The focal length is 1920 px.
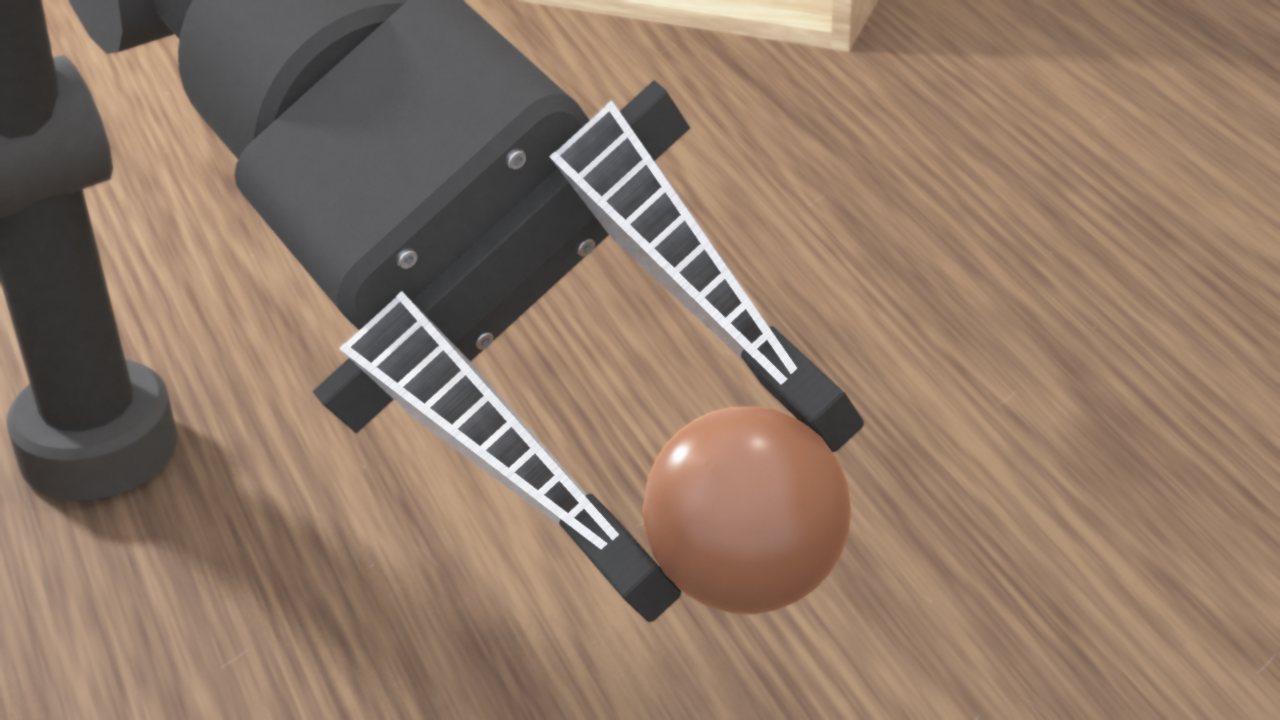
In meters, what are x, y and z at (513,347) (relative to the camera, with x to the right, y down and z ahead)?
(-0.069, -0.007, 1.047)

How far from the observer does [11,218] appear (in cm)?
86.8

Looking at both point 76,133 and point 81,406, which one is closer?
point 76,133

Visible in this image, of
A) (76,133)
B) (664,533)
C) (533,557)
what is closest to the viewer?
(664,533)

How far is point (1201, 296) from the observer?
106.5cm

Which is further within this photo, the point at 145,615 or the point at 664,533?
the point at 145,615

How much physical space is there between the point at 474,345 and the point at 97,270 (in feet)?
1.618

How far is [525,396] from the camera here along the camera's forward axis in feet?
3.326

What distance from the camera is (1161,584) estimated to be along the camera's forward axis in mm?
893

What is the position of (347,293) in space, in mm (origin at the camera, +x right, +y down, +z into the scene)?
(-67, -15, 438)

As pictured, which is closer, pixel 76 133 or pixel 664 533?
pixel 664 533

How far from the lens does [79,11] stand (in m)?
0.575

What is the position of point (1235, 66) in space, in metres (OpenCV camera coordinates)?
(0.392, -0.193, 1.260)

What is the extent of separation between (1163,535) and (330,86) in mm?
576

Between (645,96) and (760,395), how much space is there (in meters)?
0.567

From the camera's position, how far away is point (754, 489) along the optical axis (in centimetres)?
37.5

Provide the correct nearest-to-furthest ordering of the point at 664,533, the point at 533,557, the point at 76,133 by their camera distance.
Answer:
1. the point at 664,533
2. the point at 76,133
3. the point at 533,557

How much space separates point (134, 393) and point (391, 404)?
132mm

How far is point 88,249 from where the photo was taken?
90.1 cm

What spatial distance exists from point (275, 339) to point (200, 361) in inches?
1.67

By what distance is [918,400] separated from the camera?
3.287ft

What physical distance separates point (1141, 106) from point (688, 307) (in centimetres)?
85.7

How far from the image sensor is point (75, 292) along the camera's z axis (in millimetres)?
902
